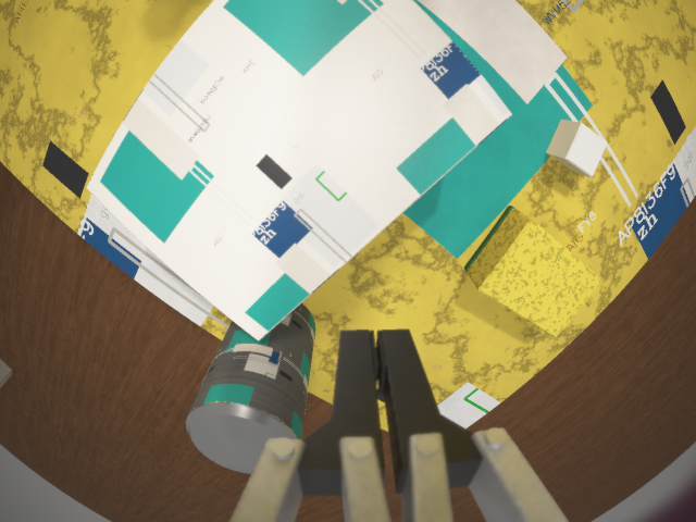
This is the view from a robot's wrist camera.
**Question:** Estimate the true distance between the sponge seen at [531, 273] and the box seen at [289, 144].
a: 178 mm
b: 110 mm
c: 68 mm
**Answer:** a

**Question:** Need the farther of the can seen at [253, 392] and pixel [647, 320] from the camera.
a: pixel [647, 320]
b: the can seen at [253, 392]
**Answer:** a

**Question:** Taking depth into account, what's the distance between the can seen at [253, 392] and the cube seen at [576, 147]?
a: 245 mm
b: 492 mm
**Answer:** a

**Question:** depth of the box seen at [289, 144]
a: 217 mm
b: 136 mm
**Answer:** b

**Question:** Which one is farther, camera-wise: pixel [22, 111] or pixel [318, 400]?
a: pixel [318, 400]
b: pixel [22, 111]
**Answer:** a

